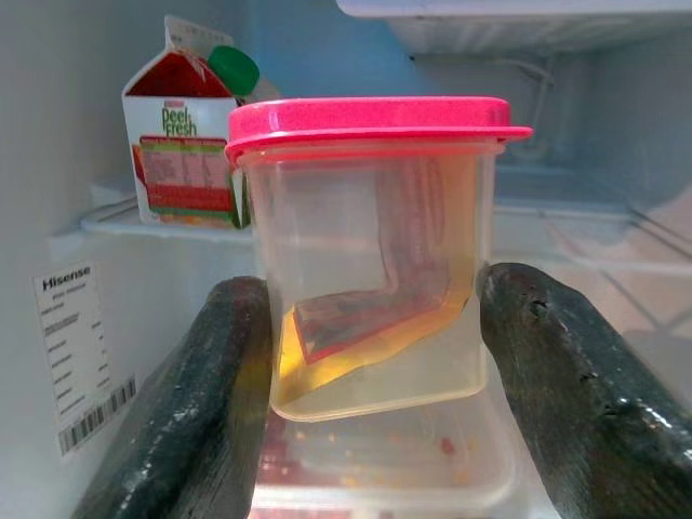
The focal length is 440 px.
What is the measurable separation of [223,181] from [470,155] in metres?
0.173

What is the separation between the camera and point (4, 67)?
0.697 feet

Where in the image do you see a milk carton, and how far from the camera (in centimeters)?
(178,146), 23.8 centimeters

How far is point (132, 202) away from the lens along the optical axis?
0.289 metres

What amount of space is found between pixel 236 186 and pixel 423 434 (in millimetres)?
197

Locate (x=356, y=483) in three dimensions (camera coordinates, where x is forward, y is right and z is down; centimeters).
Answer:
(25.0, 0.6, 13.3)

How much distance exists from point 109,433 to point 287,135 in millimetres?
309

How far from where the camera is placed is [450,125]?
0.288 feet

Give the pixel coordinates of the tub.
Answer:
[374, 253]

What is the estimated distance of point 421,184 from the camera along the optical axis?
98 millimetres

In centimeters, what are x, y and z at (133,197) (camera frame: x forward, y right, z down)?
(29.6, -14.4, -3.9)

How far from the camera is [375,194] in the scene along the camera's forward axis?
9.8 cm

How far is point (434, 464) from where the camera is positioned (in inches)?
10.40

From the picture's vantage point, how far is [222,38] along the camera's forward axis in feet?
0.839

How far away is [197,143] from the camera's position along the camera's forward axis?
0.771ft

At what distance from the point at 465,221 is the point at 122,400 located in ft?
1.011

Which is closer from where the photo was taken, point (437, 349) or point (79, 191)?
point (437, 349)

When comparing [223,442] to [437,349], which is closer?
[223,442]

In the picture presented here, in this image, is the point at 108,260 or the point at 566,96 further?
the point at 566,96
